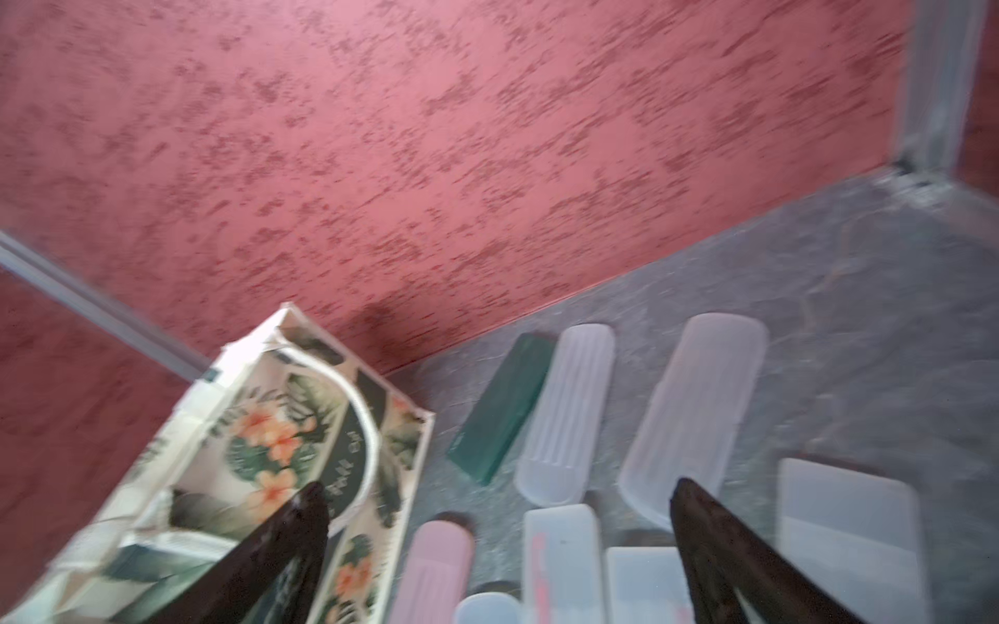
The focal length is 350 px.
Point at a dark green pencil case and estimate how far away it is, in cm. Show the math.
Position in the image: (499, 416)
Edges: (484, 390), (528, 416)
Apparent span = √((528 − 484)² + (416 − 390)²) = 51 px
True span ≈ 7.2 cm
Distance from the camera = focal length × true span ÷ apparent span = 350 × 7.2 ÷ 51 = 49.4 cm
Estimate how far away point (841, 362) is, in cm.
31.6
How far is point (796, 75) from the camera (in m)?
0.388
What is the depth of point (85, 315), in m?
0.632
